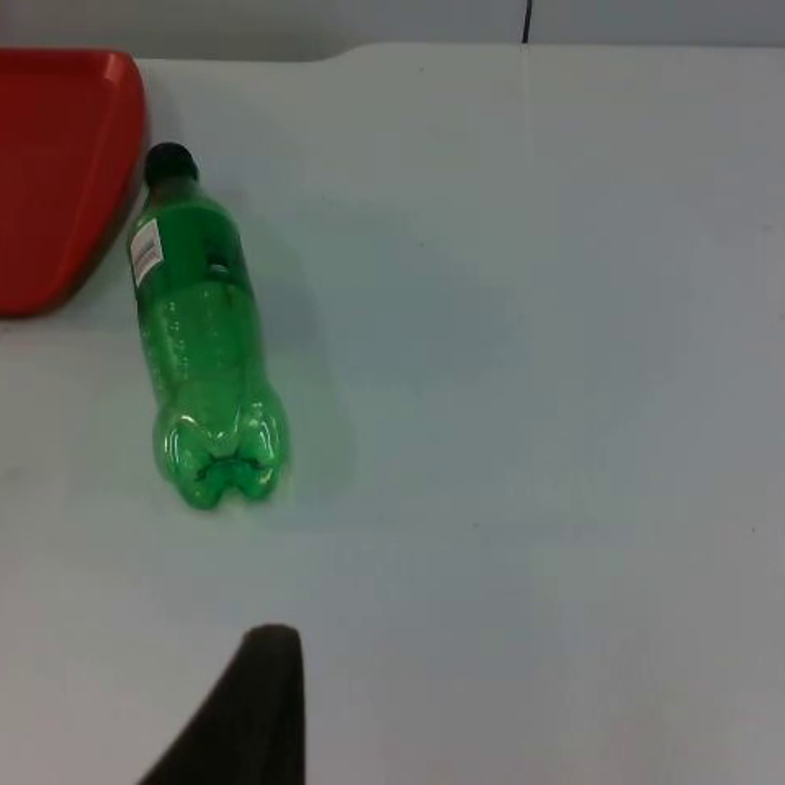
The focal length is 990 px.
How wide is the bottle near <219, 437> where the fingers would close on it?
About 0.058 m.
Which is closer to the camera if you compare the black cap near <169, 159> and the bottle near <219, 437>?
The bottle.
